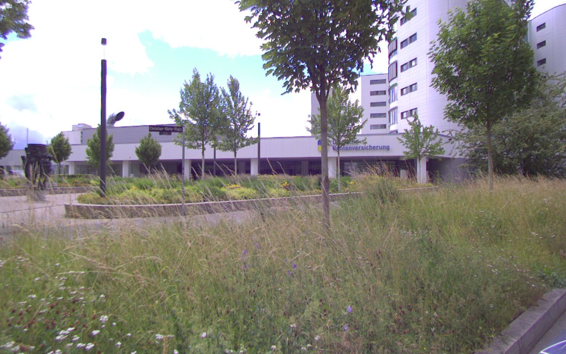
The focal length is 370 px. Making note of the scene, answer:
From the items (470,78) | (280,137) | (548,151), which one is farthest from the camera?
(280,137)

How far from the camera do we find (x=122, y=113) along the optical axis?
64170 mm

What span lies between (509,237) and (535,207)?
1509 mm

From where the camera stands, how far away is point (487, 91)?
11.3 metres

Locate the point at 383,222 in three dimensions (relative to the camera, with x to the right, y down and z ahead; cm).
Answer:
(204, 88, 766)

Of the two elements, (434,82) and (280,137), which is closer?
(434,82)

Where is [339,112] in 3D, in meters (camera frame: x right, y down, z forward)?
(3.08, -3.45, 20.61)

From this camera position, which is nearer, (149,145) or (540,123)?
(540,123)

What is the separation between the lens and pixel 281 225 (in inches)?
267

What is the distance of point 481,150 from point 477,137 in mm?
827

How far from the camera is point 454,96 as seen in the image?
41.6 feet

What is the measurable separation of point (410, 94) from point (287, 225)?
49575 millimetres

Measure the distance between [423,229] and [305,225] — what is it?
1986 millimetres

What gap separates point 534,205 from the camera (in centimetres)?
796

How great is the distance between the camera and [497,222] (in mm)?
6912

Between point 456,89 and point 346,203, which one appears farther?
point 456,89

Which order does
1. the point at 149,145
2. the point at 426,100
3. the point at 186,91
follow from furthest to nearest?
the point at 426,100
the point at 149,145
the point at 186,91

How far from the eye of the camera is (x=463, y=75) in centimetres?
1205

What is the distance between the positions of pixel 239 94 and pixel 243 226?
17280 millimetres

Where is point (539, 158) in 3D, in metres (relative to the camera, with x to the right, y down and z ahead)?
(12.58, -0.91, 19.04)

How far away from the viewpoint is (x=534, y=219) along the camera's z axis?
7605 mm

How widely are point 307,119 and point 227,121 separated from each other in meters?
4.77

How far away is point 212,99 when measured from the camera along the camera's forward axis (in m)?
20.1
